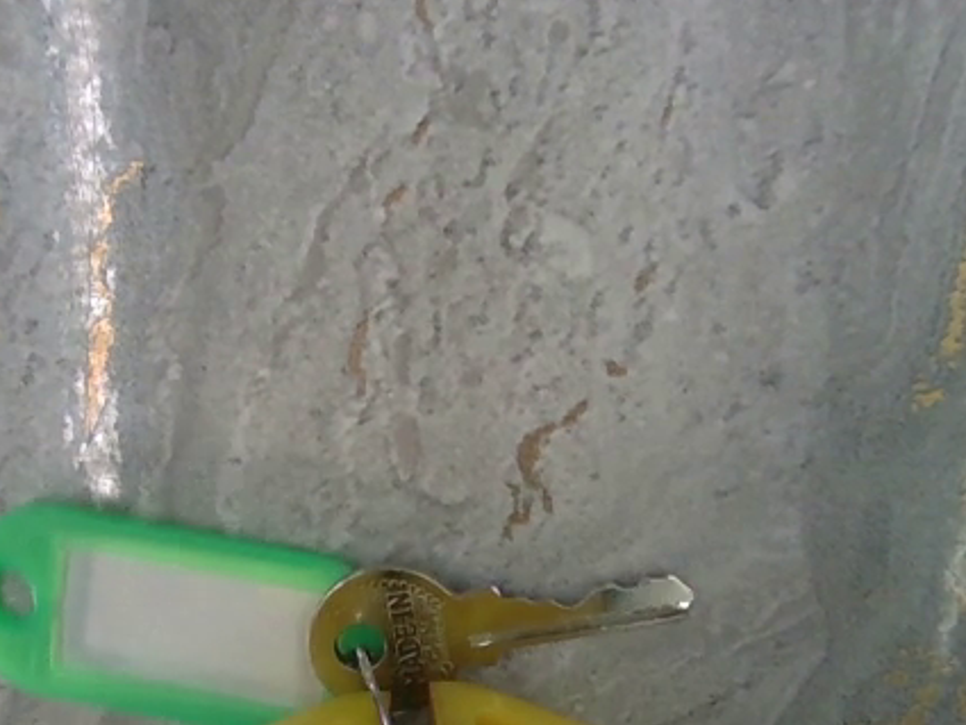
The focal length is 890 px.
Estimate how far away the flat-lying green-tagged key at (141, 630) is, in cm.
10.2
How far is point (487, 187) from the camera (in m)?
0.09
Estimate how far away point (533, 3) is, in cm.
8.5
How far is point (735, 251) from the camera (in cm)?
8.7
